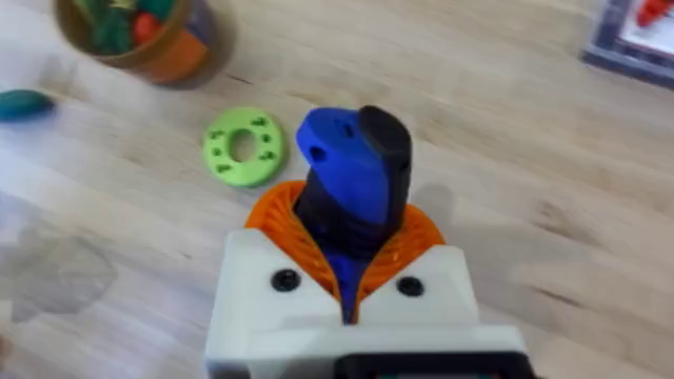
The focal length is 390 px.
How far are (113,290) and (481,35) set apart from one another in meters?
0.517

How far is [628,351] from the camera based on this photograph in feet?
1.206

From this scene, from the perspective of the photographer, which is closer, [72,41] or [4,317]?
[72,41]

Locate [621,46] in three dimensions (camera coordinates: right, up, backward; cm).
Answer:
(28.1, 13.8, -38.4)

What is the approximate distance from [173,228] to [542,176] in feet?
1.364

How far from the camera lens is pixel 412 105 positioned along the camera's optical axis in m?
0.439

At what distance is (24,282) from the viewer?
0.459 metres

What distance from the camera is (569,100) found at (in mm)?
417

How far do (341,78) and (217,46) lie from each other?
16.5 centimetres

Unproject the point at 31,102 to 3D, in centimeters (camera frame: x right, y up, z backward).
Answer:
(-38.4, 10.1, -47.4)

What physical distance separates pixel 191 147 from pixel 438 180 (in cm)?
29.3

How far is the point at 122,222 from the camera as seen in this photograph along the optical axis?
458 mm

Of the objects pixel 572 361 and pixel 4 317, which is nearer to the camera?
pixel 572 361

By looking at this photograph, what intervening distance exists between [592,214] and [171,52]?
0.466 m

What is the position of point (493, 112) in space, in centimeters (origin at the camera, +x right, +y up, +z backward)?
(16.8, 8.0, -42.6)

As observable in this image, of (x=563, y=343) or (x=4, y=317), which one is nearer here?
(x=563, y=343)

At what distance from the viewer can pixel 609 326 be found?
373 millimetres

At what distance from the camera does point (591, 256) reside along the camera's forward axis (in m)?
0.387

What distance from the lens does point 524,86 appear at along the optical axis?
42.6cm

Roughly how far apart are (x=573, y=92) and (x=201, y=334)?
0.485m

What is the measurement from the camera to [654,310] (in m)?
0.371
